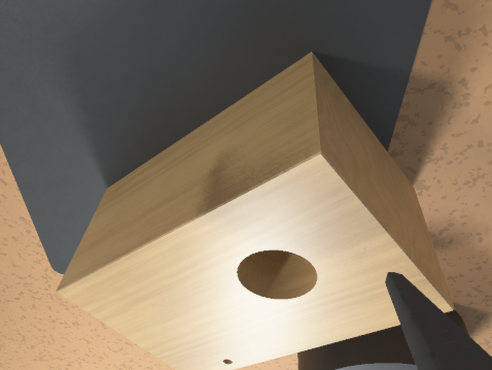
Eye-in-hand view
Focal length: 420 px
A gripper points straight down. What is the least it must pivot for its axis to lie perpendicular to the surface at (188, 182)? 90 degrees.
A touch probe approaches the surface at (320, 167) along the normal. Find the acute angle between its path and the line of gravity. 0 degrees.
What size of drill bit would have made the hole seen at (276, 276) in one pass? 1.2 in.
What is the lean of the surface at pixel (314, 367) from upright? 0 degrees.
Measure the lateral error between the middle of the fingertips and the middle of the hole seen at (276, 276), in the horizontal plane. 2.0 in.
